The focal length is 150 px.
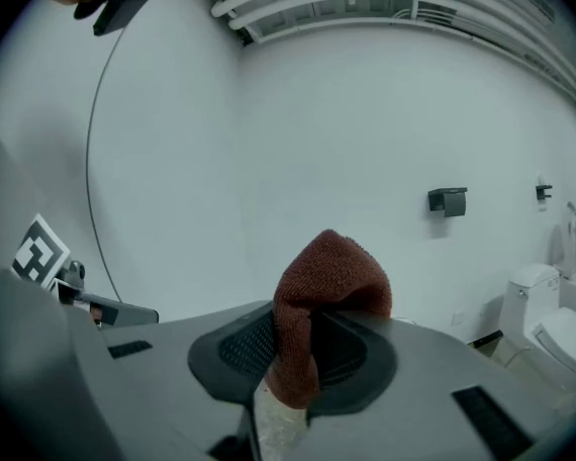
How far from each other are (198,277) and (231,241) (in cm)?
27.7

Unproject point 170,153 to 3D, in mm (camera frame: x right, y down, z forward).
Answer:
(-492, -314, 509)

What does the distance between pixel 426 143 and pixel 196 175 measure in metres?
1.169

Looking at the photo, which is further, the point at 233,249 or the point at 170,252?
the point at 233,249

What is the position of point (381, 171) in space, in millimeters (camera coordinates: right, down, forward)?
(460, -294, 645)

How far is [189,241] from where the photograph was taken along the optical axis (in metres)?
0.615

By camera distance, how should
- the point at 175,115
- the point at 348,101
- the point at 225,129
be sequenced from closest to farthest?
the point at 175,115 → the point at 348,101 → the point at 225,129

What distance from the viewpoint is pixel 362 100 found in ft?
2.075

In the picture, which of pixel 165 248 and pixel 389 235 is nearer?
pixel 165 248

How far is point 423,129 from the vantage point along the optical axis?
53.4 centimetres

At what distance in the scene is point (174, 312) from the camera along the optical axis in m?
0.500

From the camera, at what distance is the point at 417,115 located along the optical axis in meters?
0.533

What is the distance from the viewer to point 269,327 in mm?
87

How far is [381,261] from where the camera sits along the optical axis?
677 millimetres

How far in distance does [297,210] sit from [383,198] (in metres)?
0.446

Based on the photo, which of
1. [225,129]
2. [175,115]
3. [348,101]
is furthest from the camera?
[225,129]

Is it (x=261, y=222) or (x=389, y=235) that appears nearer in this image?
(x=389, y=235)

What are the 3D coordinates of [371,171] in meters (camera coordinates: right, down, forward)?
(0.413, -0.296, 0.664)

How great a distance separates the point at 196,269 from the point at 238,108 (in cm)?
107.7

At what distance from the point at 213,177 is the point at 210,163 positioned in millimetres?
77

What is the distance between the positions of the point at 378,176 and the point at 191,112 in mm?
985

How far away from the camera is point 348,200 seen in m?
0.717

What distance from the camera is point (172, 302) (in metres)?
0.503
